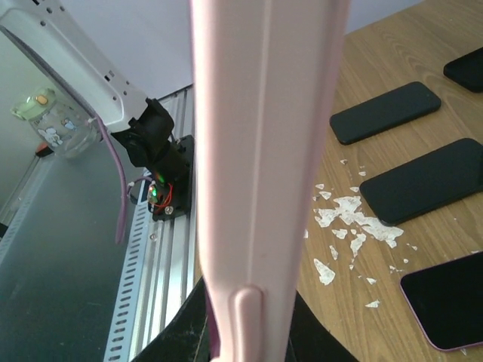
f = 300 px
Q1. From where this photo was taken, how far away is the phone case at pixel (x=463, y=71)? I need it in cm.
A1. Approx. 43 centimetres

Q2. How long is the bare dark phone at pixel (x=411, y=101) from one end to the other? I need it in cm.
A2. Approx. 15 centimetres

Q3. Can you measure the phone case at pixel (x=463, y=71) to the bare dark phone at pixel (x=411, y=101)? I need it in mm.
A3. Approx. 86 millimetres

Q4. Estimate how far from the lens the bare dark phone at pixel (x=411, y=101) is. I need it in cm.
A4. Approx. 43 centimetres

